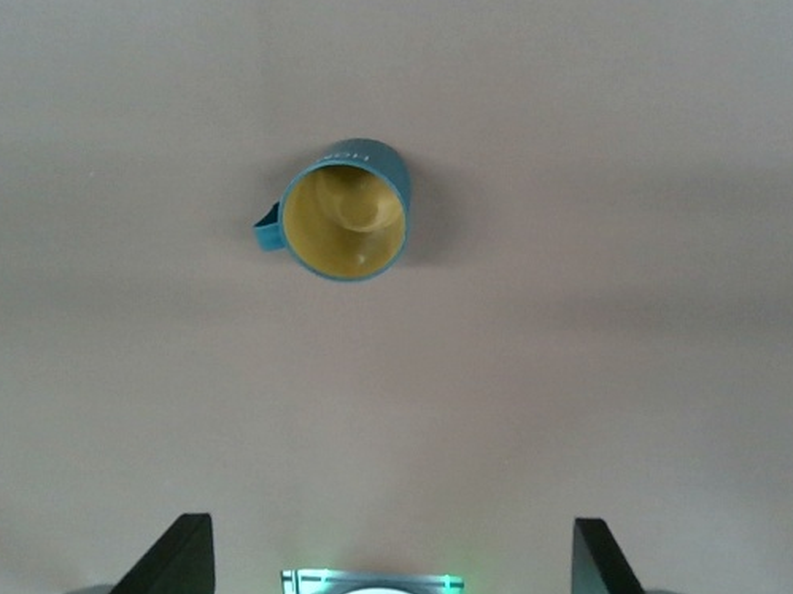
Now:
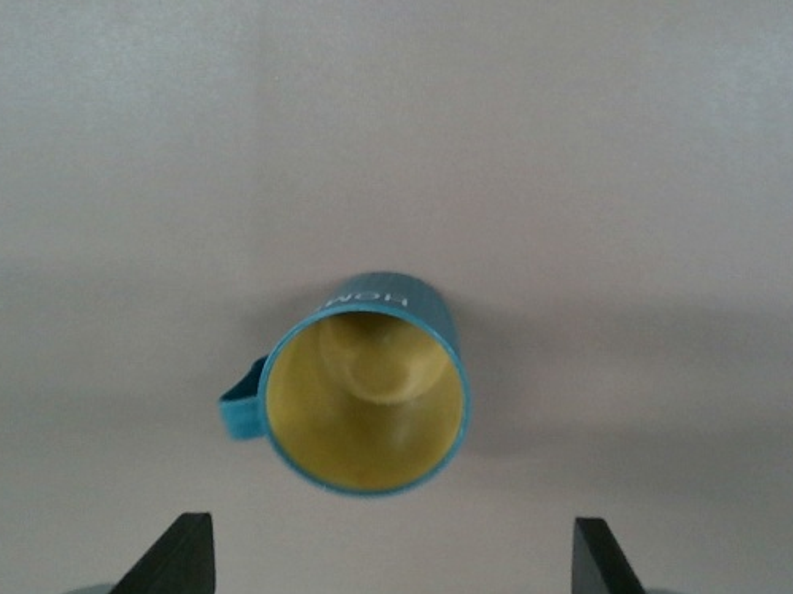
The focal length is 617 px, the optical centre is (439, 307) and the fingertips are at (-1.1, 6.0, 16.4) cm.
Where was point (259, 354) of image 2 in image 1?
[276, 199]
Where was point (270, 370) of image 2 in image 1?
[284, 205]
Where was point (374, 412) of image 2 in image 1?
[355, 236]
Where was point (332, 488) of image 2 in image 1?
[329, 277]
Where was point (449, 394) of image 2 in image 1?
[400, 223]
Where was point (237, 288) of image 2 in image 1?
[256, 154]
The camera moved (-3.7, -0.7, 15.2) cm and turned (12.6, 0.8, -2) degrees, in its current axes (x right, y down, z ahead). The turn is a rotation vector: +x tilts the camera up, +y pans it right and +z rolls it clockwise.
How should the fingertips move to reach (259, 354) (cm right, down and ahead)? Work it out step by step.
In image 1: (276, 199)
Lens distortion: small, but the point shifts too little to triangulate reliably
Depth by eye ≈ 33.5 cm
Right of the camera = (x - centre x) * depth / focal length = (259 - 439) * 33.5 / 617 = -9.8 cm
Down from the camera = (y - centre y) * depth / focal length = (354 - 307) * 33.5 / 617 = 2.6 cm
Offset = (right, down, depth) - fingertips = (-9.8, 2.6, 33.5) - (-1.1, 6.0, 16.4) = (-8.7, -3.4, 17.1) cm
Between the fingers? no
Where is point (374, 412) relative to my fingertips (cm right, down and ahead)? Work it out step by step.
In image 1: (355, 236)
Lens distortion: small
Corrected for the turn = (355, 236) rotated by (-12.6, -0.8, 2) degrees = (346, 369)
Parallax in y = 369 - 412 = -43 px
Pixels from centre = 369 - 307 = 62 px
Depth = (focal length * move down - pixels from centre * move ahead) / parallax = (617 * (-0.7) - 62 * 15.2) / (-43) = (-431.9 - 942.4) / (-43) = -1374.3 / (-43) = 32.0 cm
Right of the camera = (x - centre x) * depth / focal length = (374 - 439) * 32.0 / 617 = -3.4 cm
Down from the camera = (y - centre y) * depth / focal length = (412 - 307) * 32.0 / 617 = 5.4 cm
Offset = (right, down, depth) - fingertips = (-3.4, 5.4, 32.0) - (-1.1, 6.0, 16.4) = (-2.3, -0.6, 15.6) cm
Between the fingers? no
